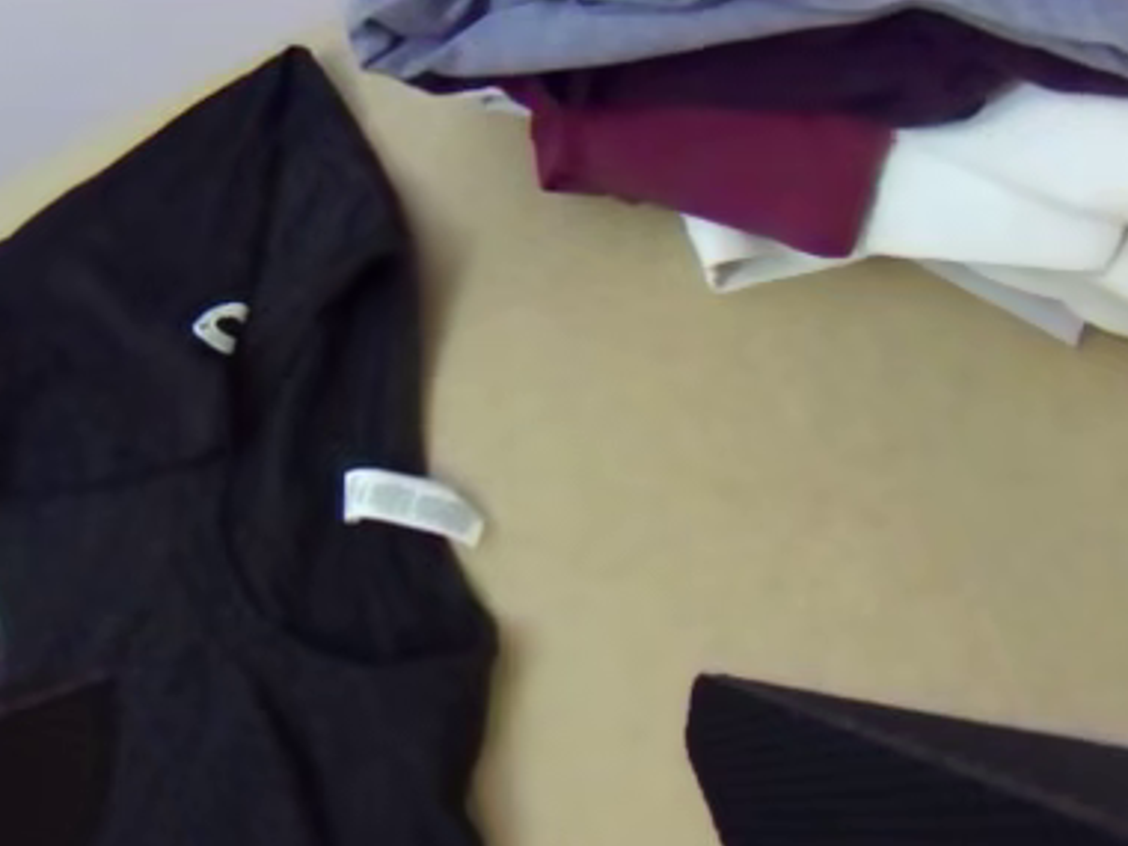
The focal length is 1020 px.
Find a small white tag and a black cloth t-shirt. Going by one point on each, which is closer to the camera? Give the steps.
Small white tag: at (384, 497), depth ≈ 33.4 cm
Black cloth t-shirt: at (7, 503), depth ≈ 40.7 cm
Depths: 33.4 < 40.7
Closer: small white tag
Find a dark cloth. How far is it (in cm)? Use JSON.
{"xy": [770, 173], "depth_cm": 28.9}
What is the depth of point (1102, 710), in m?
0.230
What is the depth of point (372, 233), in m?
0.382
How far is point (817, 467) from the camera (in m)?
0.295
